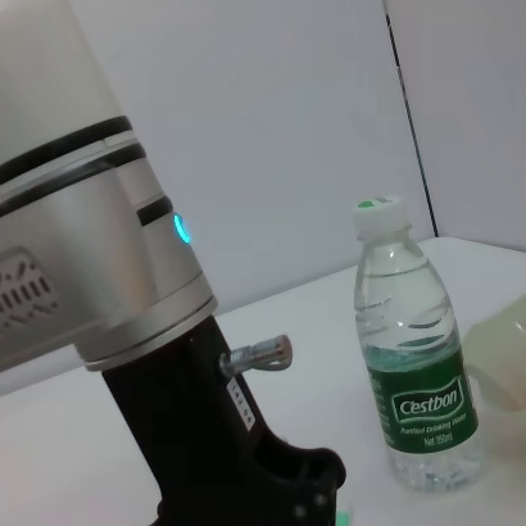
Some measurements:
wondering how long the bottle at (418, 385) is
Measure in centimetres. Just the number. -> 17.9
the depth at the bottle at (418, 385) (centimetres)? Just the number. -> 45.0
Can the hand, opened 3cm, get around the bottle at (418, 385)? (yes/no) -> No
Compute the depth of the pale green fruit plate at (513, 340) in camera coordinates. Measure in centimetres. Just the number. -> 55.5
